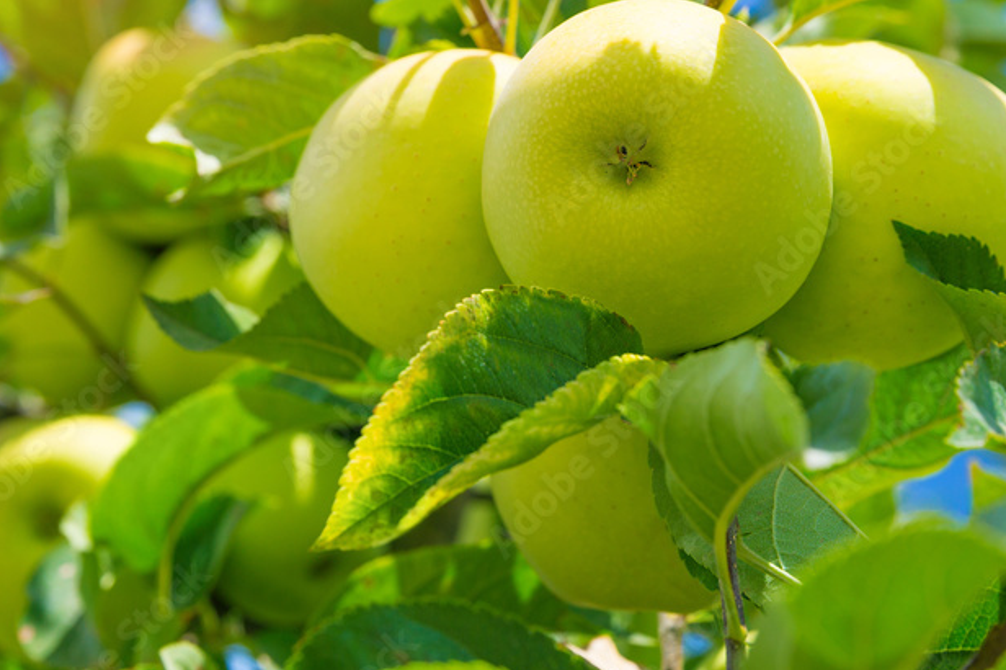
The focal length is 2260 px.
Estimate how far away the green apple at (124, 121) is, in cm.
80.5
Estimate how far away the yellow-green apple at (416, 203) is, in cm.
45.5
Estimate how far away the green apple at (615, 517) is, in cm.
46.5
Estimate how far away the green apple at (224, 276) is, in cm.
74.1
